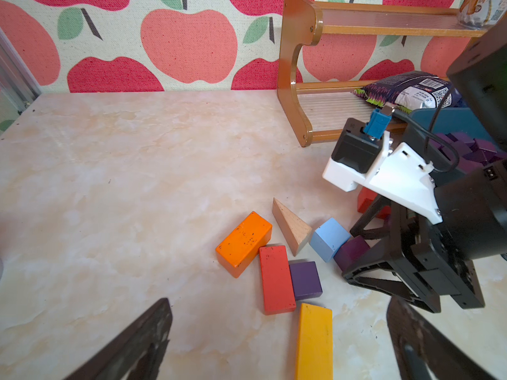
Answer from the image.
How far do I need to slide sideways to line up with the yellow block at (315, 339)?
=> 3.4 centimetres to the right.
How far do I need to slide sideways to line up with the red block at (279, 298)?
=> 0.3 centimetres to the right.
How far do I need to slide sideways to line up with the orange block at (237, 250)?
=> 4.0 centimetres to the left.
How far do I need to slide sideways to line up with the purple brick at (304, 273)?
=> 2.9 centimetres to the right.
How far do I need to slide sideways to line up with the light blue cube at (330, 235)?
=> 5.9 centimetres to the right.
Along the approach axis only, how far from the fingertips to the orange block at (237, 250)?
=> 10.2 centimetres ahead.
How much more forward travel do the fingers need to be level with the yellow block at (315, 339)?
=> The yellow block at (315, 339) is 4.5 centimetres ahead.
